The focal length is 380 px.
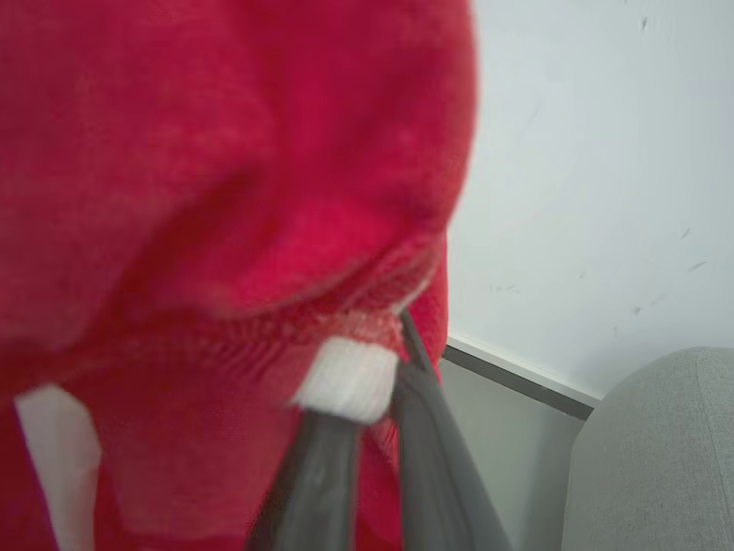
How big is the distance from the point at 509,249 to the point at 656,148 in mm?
239

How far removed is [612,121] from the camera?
459 mm

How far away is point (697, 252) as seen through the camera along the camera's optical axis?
46.5cm

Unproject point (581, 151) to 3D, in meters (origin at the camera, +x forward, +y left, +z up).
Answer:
(0.494, -0.287, 0.167)

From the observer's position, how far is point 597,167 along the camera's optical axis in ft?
1.61

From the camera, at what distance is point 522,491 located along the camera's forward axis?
568mm

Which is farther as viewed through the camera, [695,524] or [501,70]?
[501,70]

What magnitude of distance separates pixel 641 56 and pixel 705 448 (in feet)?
1.37

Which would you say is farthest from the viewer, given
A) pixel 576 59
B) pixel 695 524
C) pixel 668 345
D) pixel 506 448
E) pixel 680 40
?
pixel 506 448

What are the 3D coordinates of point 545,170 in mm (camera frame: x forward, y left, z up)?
(532, -255, 151)

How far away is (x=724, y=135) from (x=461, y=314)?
18.49 inches

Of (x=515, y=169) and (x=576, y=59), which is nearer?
(x=576, y=59)

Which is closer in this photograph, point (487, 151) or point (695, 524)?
point (695, 524)

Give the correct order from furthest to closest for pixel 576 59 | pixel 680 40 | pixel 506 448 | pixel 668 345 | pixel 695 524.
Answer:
pixel 506 448 > pixel 668 345 > pixel 576 59 > pixel 680 40 > pixel 695 524

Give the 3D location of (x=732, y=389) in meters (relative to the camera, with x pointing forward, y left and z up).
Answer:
(0.315, -0.347, -0.107)

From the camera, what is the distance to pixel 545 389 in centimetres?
69.7

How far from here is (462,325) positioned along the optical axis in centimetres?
75.0

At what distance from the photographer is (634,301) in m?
0.54

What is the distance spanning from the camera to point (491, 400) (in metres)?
0.72

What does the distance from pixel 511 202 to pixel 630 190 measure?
160mm

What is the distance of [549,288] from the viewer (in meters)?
0.61

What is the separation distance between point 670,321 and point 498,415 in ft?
1.09

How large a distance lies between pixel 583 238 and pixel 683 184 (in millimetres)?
136
